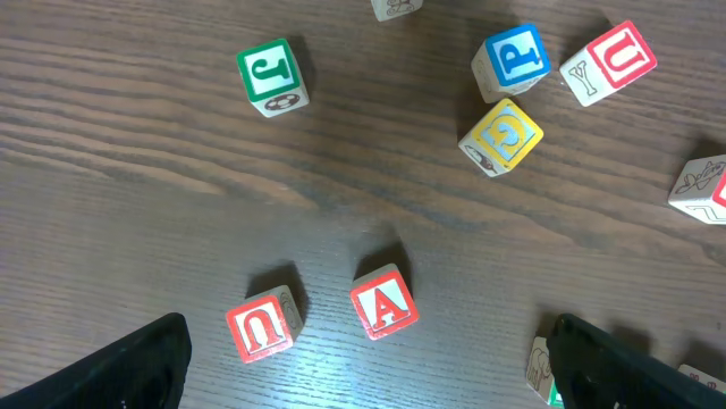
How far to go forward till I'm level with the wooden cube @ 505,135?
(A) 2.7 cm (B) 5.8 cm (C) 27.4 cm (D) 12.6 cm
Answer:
D
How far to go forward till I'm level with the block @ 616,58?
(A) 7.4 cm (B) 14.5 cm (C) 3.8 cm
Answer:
B
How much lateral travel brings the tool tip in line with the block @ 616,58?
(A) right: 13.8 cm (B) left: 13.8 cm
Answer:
A
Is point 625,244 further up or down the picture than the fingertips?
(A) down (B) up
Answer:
B
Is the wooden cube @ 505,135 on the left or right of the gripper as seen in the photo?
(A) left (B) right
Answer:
B
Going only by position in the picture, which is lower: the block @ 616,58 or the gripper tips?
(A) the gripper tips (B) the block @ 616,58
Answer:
A
